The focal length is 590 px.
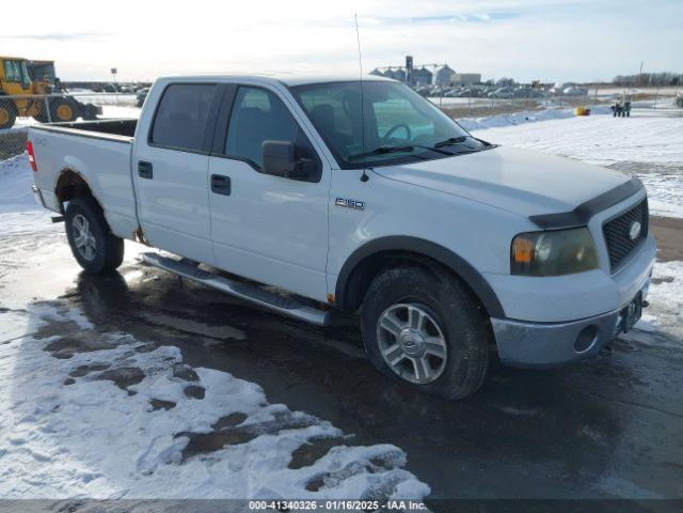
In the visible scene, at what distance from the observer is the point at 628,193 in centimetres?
383

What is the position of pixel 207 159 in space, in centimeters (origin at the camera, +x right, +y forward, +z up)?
(-104, 460, 75)

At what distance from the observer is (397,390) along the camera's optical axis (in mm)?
3895

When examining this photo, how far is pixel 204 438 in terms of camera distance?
11.0 ft

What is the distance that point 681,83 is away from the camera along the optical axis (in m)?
73.6

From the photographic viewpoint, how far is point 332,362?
170 inches

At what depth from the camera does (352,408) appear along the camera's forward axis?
3695 millimetres

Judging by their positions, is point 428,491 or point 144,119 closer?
point 428,491

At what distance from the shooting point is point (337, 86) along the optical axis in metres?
4.49

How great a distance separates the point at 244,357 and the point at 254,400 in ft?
2.22

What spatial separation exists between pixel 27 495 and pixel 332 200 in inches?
91.8

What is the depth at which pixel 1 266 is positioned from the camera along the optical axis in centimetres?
670

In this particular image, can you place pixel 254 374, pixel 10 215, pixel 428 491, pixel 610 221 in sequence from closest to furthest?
pixel 428 491
pixel 610 221
pixel 254 374
pixel 10 215

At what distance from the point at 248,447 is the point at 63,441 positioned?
3.46 ft

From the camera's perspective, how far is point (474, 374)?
138 inches

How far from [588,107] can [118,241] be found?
36.3m

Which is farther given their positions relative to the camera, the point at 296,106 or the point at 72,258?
the point at 72,258

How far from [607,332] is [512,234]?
0.83 metres

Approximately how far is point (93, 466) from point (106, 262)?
3432 millimetres

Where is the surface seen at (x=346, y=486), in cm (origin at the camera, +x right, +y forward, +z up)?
(2, 295, -115)

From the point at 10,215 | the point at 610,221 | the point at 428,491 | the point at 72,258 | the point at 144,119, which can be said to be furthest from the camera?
the point at 10,215

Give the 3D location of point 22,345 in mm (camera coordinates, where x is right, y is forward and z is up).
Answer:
(-2489, 4613, -696)

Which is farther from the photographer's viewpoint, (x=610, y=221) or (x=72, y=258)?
(x=72, y=258)
